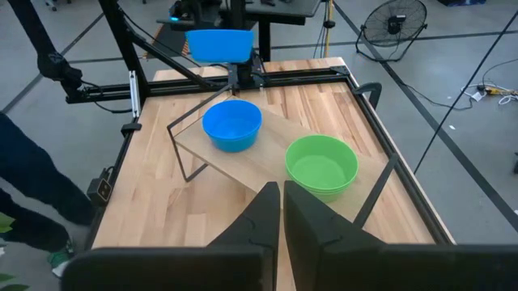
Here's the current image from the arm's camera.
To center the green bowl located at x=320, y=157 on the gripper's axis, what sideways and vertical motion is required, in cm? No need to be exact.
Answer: 11 cm to the right / 13 cm down
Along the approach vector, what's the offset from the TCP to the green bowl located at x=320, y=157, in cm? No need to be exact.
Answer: 35 cm
